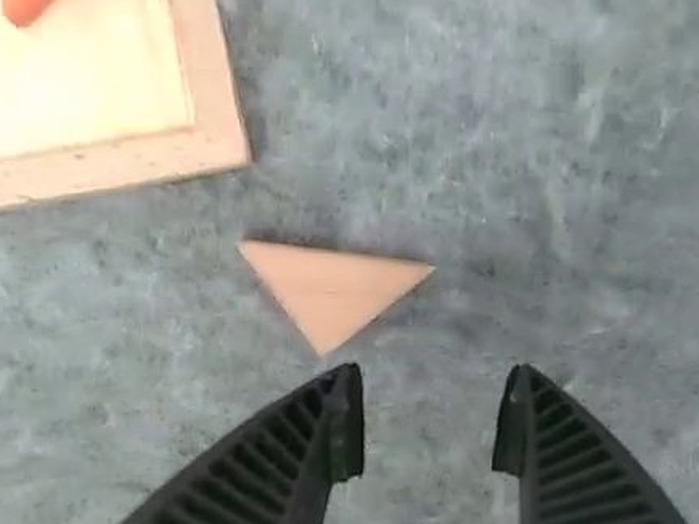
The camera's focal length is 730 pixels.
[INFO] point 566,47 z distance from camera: 183 mm
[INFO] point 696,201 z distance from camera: 188 mm
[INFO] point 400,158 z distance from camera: 182 mm
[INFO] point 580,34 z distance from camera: 183 mm
